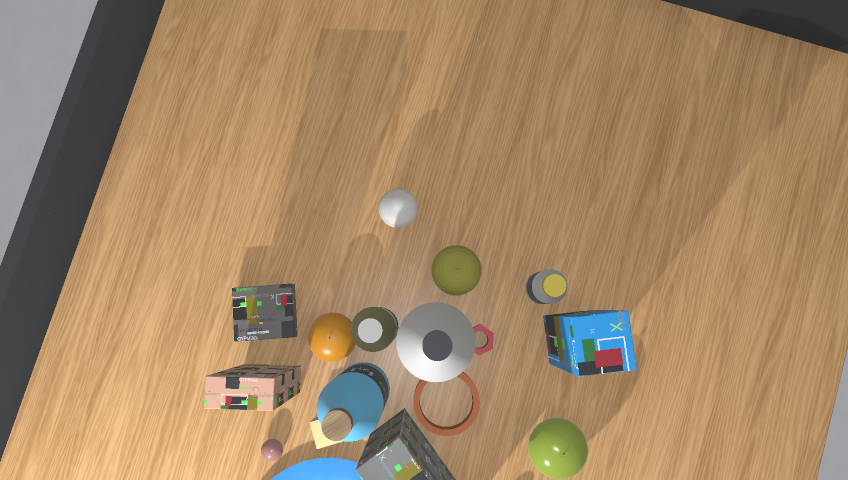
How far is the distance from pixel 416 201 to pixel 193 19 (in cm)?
44.8

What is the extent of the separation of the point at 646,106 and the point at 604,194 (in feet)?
0.49

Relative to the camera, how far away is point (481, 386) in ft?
3.15

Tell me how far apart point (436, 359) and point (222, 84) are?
590mm

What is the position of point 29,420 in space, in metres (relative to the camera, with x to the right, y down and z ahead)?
(-0.567, 0.259, 0.954)

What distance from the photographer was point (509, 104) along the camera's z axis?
3.287ft

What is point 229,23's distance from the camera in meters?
1.01

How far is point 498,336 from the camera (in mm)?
966

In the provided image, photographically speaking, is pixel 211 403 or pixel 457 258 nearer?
pixel 211 403

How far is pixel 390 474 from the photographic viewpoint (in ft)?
2.42

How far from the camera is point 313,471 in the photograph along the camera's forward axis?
93.3 cm

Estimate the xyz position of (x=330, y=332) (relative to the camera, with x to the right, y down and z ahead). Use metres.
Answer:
(-0.127, 0.126, 0.904)

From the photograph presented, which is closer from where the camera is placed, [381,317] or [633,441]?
[381,317]

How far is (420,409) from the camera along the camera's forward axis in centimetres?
93.2

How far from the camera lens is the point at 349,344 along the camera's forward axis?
2.999ft

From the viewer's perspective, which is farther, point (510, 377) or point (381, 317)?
point (510, 377)

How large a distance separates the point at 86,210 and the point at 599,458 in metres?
0.83
